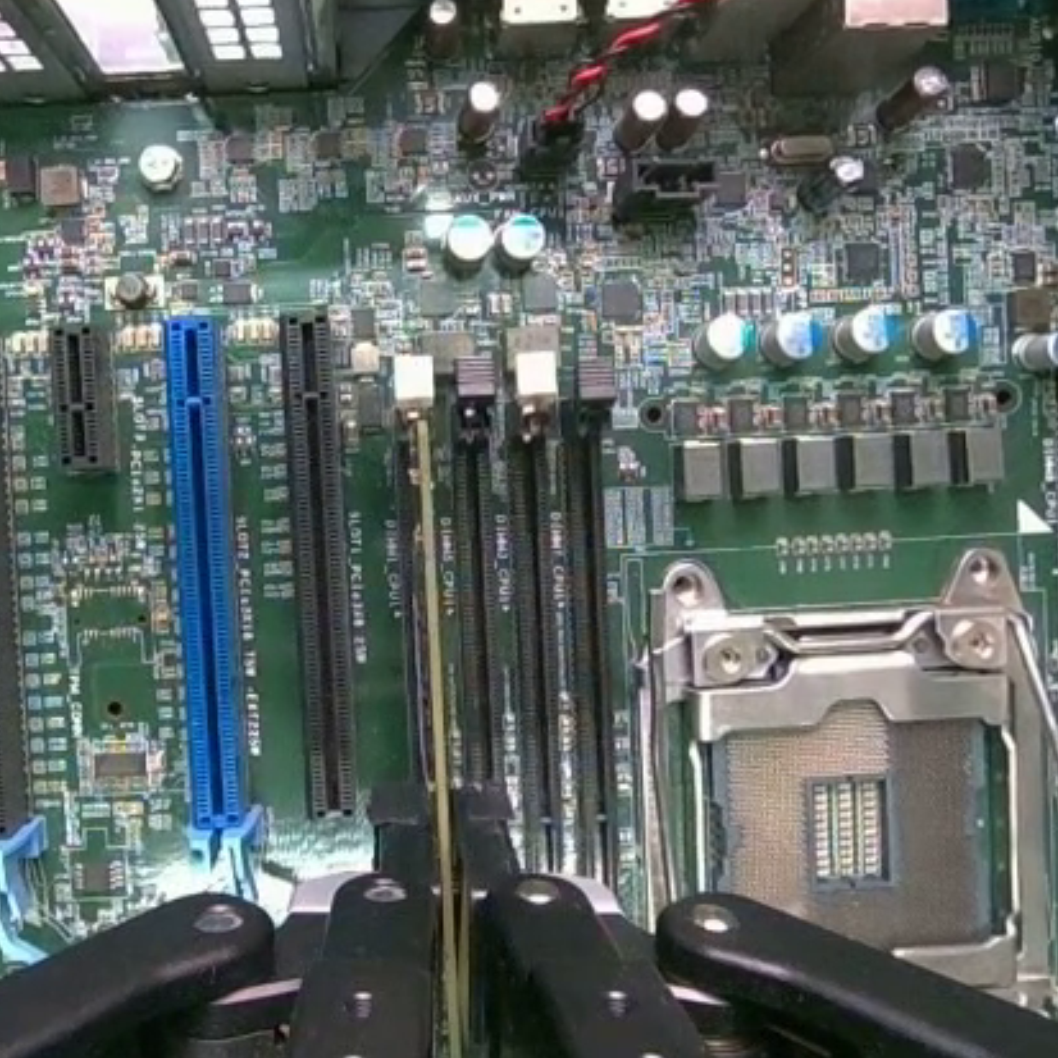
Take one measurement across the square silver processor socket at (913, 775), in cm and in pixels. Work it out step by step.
Physical size ≈ 6.5 cm
Endpoints: (693, 791), (1035, 767)
Size in the image = √((1035 - 693)² + (791 - 767)²) = 343 px
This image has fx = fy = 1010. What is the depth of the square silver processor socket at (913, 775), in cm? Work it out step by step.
Distance from the camera = focal length · physical size / size in the image = 1010 · 6.5 / 343 = 19.1 cm
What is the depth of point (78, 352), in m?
0.180
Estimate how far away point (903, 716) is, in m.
0.184
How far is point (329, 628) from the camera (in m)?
0.183
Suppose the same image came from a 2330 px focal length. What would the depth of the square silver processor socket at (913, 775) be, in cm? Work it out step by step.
Distance from the camera = focal length · physical size / size in the image = 2330 · 6.5 / 343 = 44.2 cm
